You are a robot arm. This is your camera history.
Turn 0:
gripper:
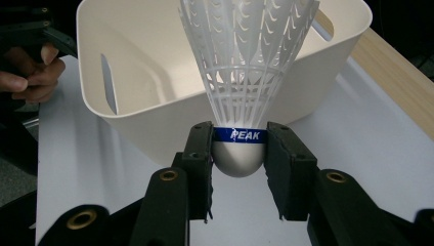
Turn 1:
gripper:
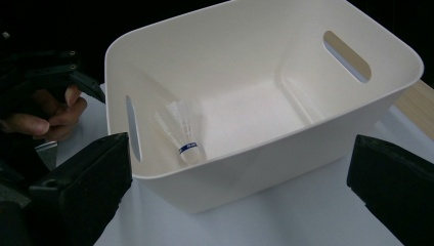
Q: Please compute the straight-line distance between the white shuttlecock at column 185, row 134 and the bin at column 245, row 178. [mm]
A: about 152 millimetres
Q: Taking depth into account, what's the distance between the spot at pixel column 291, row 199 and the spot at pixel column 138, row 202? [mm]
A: about 194 millimetres
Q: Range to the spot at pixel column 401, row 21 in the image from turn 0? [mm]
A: about 1099 millimetres
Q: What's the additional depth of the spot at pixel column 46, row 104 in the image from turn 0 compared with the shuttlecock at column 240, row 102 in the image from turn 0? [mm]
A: about 284 millimetres
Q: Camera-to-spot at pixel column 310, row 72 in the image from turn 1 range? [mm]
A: about 319 millimetres
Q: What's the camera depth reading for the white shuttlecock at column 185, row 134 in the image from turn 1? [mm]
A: about 330 millimetres
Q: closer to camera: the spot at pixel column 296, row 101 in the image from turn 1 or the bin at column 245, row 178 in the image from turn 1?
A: the bin at column 245, row 178 in the image from turn 1
